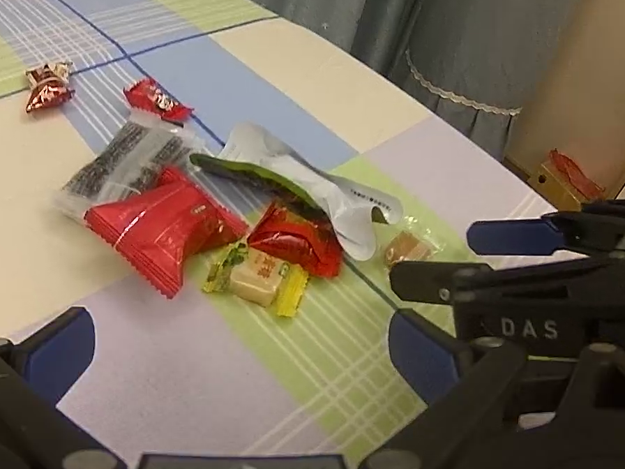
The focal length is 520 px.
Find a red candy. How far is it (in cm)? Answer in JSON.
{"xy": [169, 223], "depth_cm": 22.5}
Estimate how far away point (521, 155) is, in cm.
152.1
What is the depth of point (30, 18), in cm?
40.5
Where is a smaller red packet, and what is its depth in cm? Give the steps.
Pixel: (289, 236)
Edges: (260, 219), (342, 255)
Apparent size = √((342 - 260)² + (255 - 219)²) = 90 px
Real size ≈ 4.5 cm
Distance = focal length · real size / apparent size = 520 · 4.5 / 90 = 26.0 cm
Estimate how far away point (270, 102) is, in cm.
36.4
